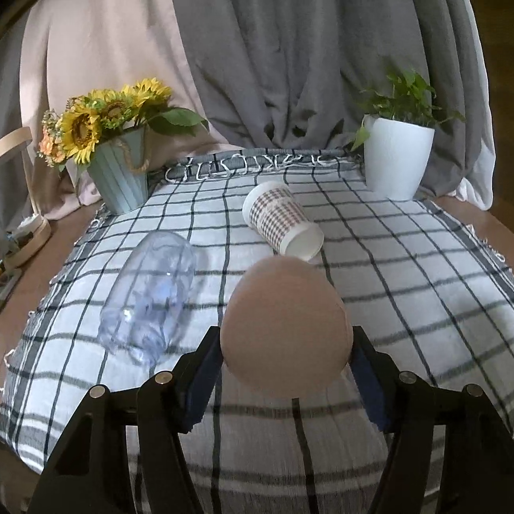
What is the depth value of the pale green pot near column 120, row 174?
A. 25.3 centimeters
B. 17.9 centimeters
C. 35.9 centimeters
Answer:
C.
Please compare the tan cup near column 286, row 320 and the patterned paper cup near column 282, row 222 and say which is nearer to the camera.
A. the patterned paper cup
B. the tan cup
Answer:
B.
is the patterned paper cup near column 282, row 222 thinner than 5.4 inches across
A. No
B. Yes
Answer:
B.
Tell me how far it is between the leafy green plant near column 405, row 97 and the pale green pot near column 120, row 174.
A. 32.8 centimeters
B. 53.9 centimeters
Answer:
B.
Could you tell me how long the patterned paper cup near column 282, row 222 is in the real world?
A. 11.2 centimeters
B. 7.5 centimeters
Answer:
A.
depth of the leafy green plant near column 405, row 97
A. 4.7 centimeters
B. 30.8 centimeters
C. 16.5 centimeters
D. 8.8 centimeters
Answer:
B.
